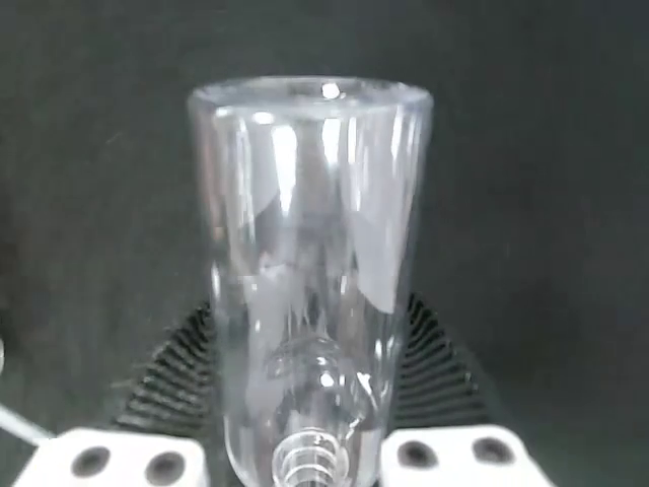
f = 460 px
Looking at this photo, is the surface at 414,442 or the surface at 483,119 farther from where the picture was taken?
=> surface at 483,119
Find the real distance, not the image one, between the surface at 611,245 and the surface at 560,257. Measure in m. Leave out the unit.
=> 0.021
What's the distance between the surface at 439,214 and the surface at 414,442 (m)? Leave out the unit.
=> 0.127
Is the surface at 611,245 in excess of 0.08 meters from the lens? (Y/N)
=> Y.
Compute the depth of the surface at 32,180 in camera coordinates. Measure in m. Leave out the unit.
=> 0.193
